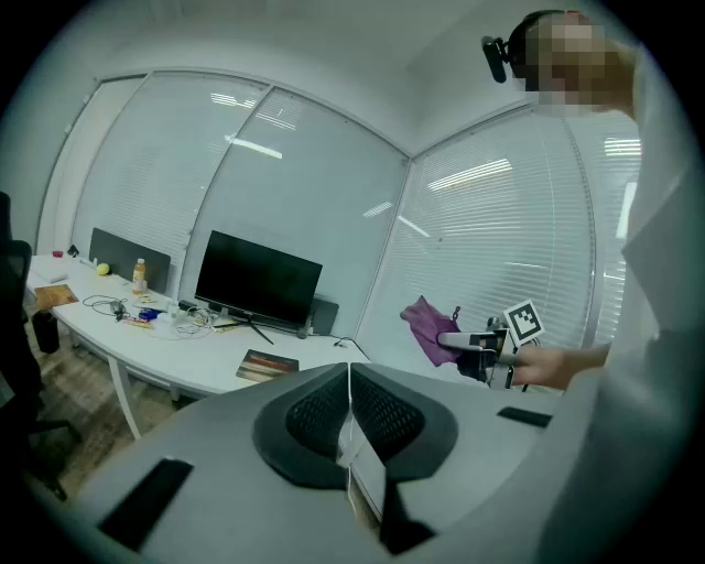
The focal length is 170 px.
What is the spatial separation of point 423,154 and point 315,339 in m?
1.678

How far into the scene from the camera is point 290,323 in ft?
2.798

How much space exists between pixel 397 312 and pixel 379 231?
620mm

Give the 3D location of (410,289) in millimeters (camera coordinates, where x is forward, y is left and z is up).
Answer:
(949, -351, -43)

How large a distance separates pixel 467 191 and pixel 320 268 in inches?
36.13

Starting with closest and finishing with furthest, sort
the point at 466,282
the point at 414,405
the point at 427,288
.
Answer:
1. the point at 414,405
2. the point at 466,282
3. the point at 427,288

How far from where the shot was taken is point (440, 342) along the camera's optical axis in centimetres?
26.9

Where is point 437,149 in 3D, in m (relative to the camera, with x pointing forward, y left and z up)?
(0.993, -0.670, 1.025)

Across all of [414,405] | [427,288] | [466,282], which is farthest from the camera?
[427,288]

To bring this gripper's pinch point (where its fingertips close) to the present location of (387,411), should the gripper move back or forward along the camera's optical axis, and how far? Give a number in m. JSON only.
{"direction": "back", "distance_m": 0.042}

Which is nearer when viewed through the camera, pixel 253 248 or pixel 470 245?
pixel 470 245

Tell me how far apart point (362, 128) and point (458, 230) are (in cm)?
113.2

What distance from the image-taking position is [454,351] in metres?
0.259

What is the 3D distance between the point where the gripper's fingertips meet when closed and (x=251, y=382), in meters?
0.572

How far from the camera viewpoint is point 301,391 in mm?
67

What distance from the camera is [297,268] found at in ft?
2.779

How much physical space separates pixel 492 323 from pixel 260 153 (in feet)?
4.474

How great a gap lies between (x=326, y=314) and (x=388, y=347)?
1.486 feet

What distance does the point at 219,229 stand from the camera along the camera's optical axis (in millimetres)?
802

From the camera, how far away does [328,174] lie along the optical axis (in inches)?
40.21

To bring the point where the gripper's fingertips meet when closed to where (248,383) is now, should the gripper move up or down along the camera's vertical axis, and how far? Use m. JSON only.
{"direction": "down", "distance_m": 0.288}

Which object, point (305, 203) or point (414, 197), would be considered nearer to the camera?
point (305, 203)

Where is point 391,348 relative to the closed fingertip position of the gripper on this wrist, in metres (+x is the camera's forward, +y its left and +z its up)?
(0.840, -0.238, -0.351)

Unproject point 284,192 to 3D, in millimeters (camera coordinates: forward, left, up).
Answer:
(928, 414, 563)

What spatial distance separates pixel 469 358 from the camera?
25.7 cm

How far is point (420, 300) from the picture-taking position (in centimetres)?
33.4
